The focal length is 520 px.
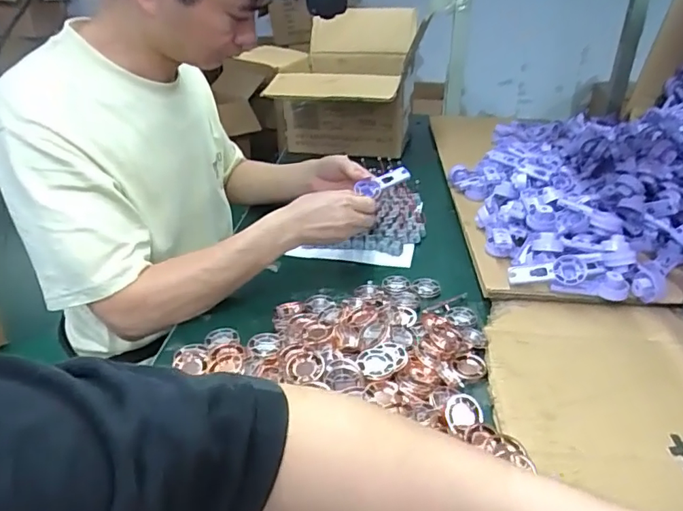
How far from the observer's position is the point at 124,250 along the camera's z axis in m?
0.631

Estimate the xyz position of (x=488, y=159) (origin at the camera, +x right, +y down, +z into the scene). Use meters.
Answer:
(0.284, -0.187, 1.001)

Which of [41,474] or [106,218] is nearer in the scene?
[41,474]

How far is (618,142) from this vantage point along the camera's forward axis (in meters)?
0.928

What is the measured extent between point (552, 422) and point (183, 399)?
36.4 centimetres

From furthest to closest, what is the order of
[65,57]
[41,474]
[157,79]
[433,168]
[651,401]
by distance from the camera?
[433,168] → [157,79] → [65,57] → [651,401] → [41,474]

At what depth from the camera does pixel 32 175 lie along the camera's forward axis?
593 millimetres

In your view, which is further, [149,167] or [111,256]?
[149,167]

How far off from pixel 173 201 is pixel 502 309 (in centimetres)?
48.7

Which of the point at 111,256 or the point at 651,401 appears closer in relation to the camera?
the point at 651,401

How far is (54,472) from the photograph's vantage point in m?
0.212

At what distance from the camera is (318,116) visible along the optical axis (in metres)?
1.213

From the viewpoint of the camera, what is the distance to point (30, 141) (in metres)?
0.585

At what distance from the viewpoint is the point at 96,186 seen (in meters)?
0.616

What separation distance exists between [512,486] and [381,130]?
0.953 meters

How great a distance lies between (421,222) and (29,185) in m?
0.569

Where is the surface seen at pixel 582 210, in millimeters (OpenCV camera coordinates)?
(344, -64, 734)

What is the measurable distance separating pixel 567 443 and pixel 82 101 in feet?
2.190

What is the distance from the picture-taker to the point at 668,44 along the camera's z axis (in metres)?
1.119

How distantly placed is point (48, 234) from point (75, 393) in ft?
1.409

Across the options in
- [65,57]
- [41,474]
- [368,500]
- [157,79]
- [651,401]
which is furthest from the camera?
[157,79]

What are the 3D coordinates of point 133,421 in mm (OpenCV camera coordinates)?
(-94, 75, 239)

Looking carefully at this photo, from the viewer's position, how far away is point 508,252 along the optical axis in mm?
725
